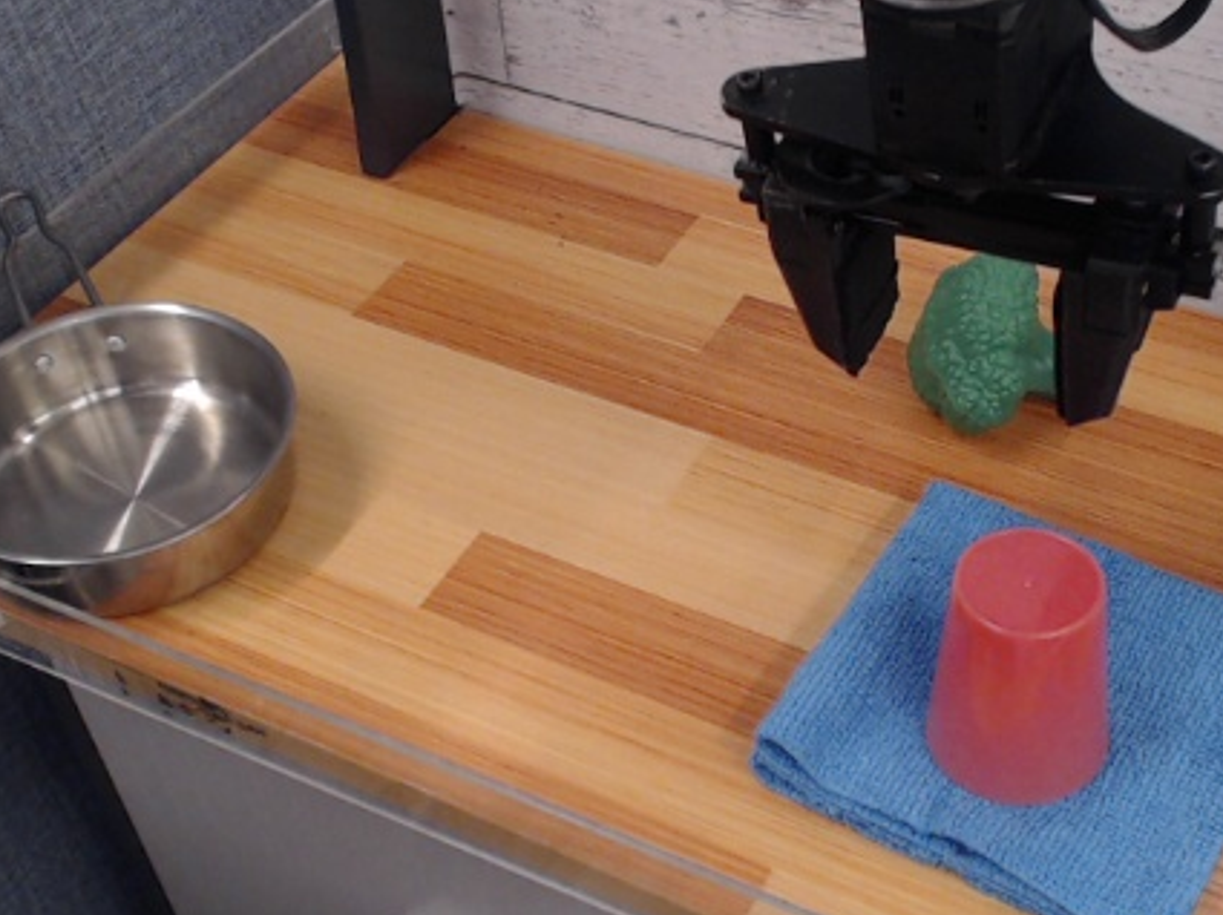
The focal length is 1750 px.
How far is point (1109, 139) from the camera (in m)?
0.328
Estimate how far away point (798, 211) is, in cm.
35.4
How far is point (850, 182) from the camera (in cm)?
35.8
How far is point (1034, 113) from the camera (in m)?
0.326
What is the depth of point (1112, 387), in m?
0.353
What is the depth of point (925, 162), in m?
0.332
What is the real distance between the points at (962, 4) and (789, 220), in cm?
7.6
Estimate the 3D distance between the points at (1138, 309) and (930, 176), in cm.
4.7
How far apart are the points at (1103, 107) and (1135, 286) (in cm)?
3.5
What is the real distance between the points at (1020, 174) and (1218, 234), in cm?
4.1
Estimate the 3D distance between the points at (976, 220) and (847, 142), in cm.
3.1
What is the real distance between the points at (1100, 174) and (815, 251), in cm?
6.4
